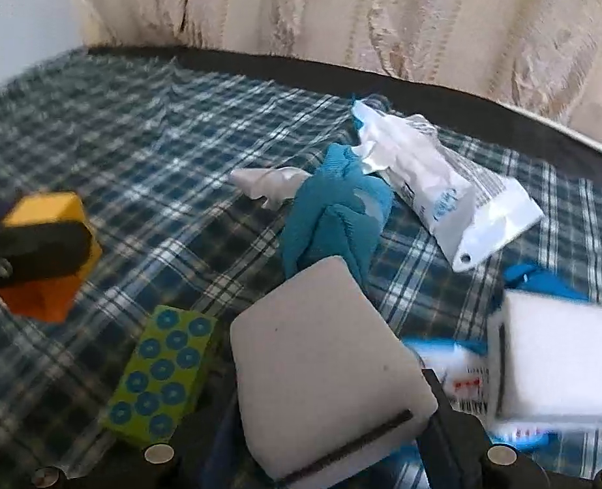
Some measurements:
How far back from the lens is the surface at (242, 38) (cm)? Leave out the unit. 47.6
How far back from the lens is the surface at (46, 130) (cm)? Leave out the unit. 33.2
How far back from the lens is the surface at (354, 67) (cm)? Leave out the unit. 44.6
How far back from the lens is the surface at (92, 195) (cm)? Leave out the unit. 25.0
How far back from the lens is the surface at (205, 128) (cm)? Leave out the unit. 32.1
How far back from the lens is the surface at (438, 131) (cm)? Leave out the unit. 33.7
